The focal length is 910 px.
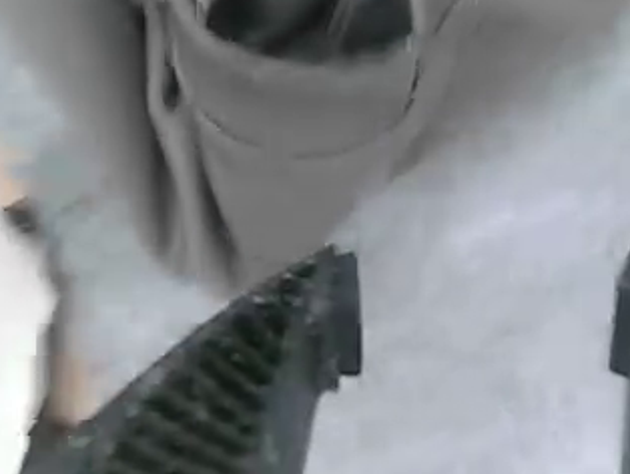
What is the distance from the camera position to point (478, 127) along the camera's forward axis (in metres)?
0.241

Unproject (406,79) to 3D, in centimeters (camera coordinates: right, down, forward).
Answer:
(2.3, -4.1, 23.2)

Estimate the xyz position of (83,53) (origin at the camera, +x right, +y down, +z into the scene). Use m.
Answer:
(-0.055, -0.044, 0.222)

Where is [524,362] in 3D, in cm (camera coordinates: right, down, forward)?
(6.4, 3.8, 27.7)

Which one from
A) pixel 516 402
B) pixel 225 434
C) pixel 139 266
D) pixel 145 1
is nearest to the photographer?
pixel 225 434

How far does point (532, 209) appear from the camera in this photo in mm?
253

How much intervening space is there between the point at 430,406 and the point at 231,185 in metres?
0.095

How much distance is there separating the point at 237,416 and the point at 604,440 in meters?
0.221

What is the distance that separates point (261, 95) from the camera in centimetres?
22.9

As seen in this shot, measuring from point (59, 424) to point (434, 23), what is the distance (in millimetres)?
152

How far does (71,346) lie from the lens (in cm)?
25.7

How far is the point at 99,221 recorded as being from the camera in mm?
242

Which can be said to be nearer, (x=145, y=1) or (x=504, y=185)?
(x=145, y=1)

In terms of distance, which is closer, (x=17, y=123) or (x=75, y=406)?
(x=17, y=123)

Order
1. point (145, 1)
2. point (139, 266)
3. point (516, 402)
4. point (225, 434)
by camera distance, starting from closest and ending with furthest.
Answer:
point (225, 434) → point (145, 1) → point (139, 266) → point (516, 402)

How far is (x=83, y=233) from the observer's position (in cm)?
24.3

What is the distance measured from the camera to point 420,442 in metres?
0.286

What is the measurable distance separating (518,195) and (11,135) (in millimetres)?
133

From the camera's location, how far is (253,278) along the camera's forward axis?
0.254m

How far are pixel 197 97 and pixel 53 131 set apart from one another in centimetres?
3.6

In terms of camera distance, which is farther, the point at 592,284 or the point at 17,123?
the point at 592,284

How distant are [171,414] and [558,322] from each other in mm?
192

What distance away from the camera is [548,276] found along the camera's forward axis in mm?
264
